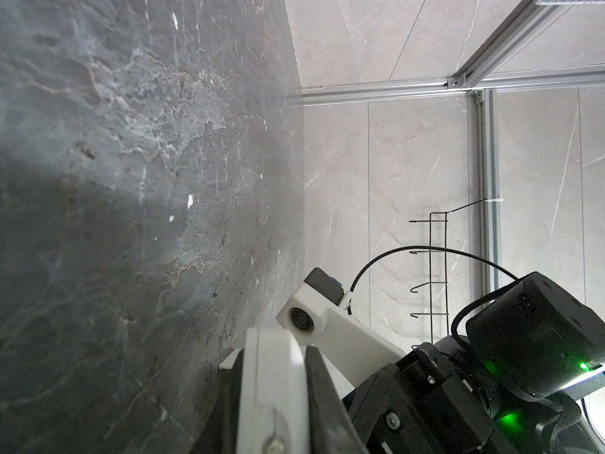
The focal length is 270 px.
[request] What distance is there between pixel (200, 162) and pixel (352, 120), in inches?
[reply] 28.6 inches
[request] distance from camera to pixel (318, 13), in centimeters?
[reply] 46.3 centimeters
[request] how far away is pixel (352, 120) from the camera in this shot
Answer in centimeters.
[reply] 78.0 centimeters
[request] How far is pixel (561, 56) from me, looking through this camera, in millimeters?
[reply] 651 millimeters
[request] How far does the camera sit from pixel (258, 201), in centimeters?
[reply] 24.5 centimeters
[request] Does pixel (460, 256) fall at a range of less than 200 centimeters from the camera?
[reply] Yep
